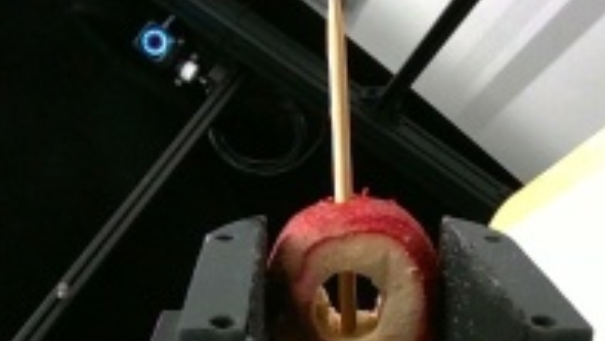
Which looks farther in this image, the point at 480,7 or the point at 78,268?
the point at 480,7

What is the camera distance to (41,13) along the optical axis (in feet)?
4.939

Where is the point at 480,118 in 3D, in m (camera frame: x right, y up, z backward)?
(0.458, 0.131, -1.740)

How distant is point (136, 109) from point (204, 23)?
0.242 m

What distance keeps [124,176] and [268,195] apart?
12.76 inches

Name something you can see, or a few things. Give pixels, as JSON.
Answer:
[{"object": "cored red fruit slice", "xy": [351, 290]}]

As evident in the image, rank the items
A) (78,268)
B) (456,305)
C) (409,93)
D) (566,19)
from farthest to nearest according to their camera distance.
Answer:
(409,93), (566,19), (78,268), (456,305)

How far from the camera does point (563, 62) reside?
5.046 feet

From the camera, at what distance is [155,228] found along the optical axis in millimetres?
1413

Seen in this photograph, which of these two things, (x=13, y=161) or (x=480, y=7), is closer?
(x=13, y=161)

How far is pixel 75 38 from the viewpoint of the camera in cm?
151.4

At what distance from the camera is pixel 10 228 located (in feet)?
4.276

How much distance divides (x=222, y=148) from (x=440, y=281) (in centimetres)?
143.3

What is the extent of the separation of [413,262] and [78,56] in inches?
59.40

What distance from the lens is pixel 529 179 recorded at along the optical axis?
5.812 ft

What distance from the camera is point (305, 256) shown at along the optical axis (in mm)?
107

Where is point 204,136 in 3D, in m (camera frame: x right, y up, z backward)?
(-0.224, 0.074, -1.539)

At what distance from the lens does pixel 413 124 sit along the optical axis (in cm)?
159.1
